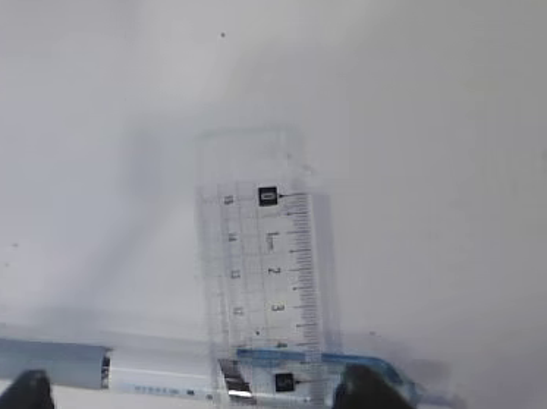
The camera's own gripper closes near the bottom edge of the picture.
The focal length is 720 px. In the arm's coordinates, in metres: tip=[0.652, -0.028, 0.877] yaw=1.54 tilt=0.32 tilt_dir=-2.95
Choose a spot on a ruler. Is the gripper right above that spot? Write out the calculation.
Ruler: pixel (257, 205)
Spot straight below the gripper: (205, 292)
Offset right in the picture: about 0.014 m
Offset up in the picture: about 0.025 m
Picture right, in the arm's axes = (cos(yaw), sin(yaw)) = (cos(1.54), sin(1.54)) = (0.031, 1.000)
Picture up, in the arm's axes = (-sin(yaw), cos(yaw)) = (-1.000, 0.031)
Move = offset right * picture right + offset up * picture up = 0.014 * (0.031, 1.000) + 0.025 * (-1.000, 0.031) = (-0.025, 0.015) m
New position = tip + move = (0.652, -0.028) + (-0.025, 0.015) = (0.627, -0.013) m
Length of the move = sqrt((-0.025)^2 + 0.015^2) = 0.029 m
Lined up (within 0.02 m)? 0.029 >= 0.02, so no
